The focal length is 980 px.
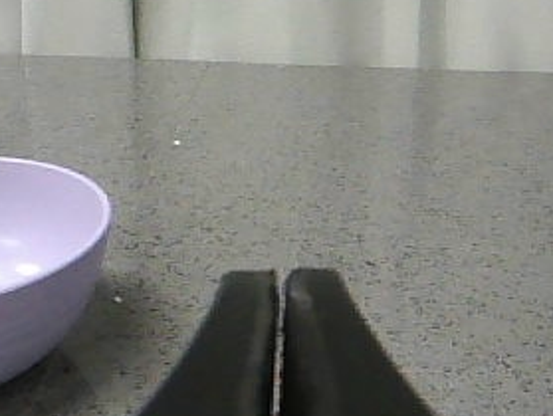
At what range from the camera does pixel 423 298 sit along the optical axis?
1.446 feet

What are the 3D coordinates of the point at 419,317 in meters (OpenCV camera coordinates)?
(0.060, 0.046, 0.424)

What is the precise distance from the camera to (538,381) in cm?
38.1

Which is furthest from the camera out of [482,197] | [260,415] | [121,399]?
[482,197]

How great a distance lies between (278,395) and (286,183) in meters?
0.452

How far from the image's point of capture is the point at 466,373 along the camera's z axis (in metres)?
0.386

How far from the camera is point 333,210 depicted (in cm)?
52.7

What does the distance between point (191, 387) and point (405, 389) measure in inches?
0.76

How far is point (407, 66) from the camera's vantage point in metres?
0.807

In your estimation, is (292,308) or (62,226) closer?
(292,308)

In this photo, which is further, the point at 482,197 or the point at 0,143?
the point at 0,143

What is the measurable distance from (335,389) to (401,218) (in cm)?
43.4

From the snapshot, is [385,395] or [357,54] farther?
[357,54]

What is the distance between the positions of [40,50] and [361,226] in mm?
415

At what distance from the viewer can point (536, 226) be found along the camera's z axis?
0.513m

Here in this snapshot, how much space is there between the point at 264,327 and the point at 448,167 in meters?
0.501

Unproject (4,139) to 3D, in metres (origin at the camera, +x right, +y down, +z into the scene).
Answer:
(-0.170, -0.043, 0.622)

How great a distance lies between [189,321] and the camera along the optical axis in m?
0.415

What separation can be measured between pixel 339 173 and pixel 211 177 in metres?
0.076

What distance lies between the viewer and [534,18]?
2.596 ft

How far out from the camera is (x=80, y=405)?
0.362 m

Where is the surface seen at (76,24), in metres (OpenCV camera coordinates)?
(-0.165, -0.151, 0.804)

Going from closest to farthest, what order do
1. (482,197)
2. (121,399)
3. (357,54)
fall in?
(121,399) < (482,197) < (357,54)
